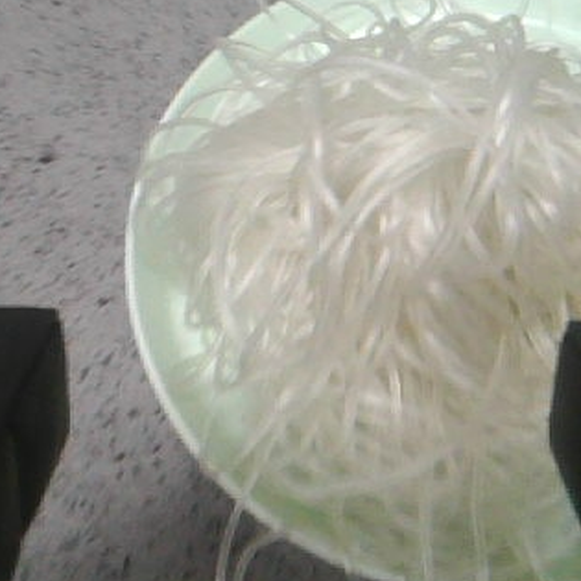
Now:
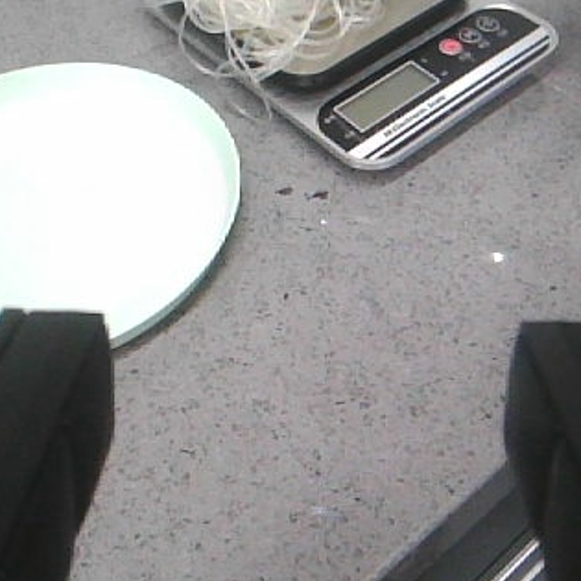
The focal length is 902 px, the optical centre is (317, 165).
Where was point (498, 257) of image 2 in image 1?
out of view
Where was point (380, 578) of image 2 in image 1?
out of view
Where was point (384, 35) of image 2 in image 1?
out of view
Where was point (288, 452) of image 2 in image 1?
out of view
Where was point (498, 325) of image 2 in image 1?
out of view
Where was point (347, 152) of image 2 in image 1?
out of view
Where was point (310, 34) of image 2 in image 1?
out of view
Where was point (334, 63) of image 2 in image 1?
out of view
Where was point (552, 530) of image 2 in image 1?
on the gripper
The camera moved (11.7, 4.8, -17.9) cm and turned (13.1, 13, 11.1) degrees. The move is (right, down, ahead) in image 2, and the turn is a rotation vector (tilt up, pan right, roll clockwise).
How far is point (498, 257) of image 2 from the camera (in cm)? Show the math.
Match in image 1: out of view, so can't triangulate
Depth by eye ≈ 40.3 cm
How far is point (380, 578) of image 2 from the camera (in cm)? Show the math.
Match in image 1: out of view, so can't triangulate
Depth by eye ≈ 31.2 cm
